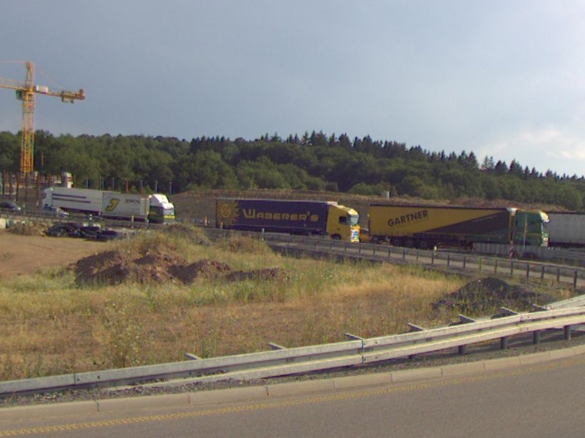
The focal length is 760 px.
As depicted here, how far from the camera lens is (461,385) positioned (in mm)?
9173

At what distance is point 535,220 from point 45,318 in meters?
57.8

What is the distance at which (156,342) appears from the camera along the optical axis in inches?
507

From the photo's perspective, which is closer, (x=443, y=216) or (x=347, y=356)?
(x=347, y=356)

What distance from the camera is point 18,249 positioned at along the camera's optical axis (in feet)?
161

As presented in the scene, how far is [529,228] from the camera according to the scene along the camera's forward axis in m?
66.9

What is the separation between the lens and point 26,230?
7034cm

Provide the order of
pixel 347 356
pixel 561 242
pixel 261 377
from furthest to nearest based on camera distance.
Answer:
pixel 561 242 → pixel 347 356 → pixel 261 377

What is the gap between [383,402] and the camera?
25.9 ft

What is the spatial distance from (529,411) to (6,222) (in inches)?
3032

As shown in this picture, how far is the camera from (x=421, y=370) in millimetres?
10109

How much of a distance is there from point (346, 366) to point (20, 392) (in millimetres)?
4187

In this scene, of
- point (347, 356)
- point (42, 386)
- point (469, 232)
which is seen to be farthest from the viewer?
point (469, 232)

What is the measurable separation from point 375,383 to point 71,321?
8215 millimetres

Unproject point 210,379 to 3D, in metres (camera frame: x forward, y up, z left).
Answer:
(8.37, -1.73, 0.92)

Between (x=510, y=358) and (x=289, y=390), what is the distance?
451cm

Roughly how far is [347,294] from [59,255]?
27.2 m

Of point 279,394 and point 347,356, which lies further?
point 347,356

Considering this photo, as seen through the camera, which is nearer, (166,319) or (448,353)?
(448,353)

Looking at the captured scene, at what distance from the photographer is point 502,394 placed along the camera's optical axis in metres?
8.57

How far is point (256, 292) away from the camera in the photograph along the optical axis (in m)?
22.9

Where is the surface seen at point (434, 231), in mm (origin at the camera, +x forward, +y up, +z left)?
(71503, -1149, -13192)

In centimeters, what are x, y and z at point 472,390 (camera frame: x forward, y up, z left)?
(878, -192, -208)
